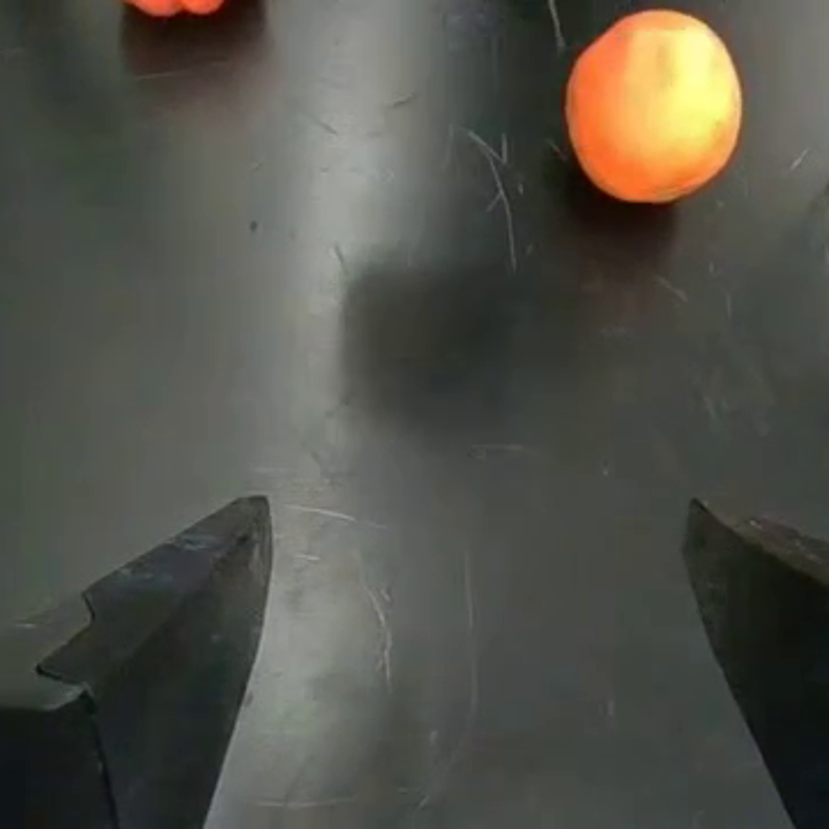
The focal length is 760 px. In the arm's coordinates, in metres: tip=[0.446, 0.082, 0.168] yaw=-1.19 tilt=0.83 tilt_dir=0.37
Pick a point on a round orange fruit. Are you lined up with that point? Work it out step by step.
Round orange fruit: pixel (652, 104)
Going straight down, the gripper lands at: (453, 689)
Offset right in the picture ≈ 0.078 m
Offset up in the picture ≈ 0.206 m
Picture right, in the arm's axes = (cos(yaw), sin(yaw)) = (cos(-1.19), sin(-1.19)) = (0.372, -0.928)
Picture up, in the arm's axes = (-sin(yaw), cos(yaw)) = (0.928, 0.372)
Move = offset right × picture right + offset up × picture up = 0.078 × (0.372, -0.928) + 0.206 × (0.928, 0.372) = (0.220, 0.004) m
Target = tip + move = (0.446, 0.082) + (0.220, 0.004) = (0.666, 0.086) m
Distance to move = √(0.220² + 0.004²) = 0.220 m
Lined up (within 0.02 m)? 0.220 ≥ 0.02, so no
